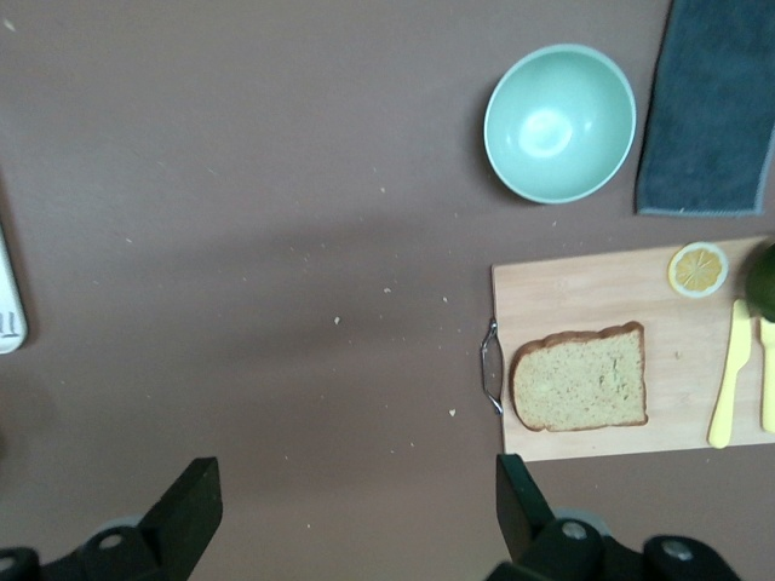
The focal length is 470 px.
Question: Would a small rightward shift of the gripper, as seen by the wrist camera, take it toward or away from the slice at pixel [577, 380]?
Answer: toward

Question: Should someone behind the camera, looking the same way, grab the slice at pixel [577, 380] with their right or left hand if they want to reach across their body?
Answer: left

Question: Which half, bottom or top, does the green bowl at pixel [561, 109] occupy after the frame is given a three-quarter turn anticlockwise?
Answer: bottom

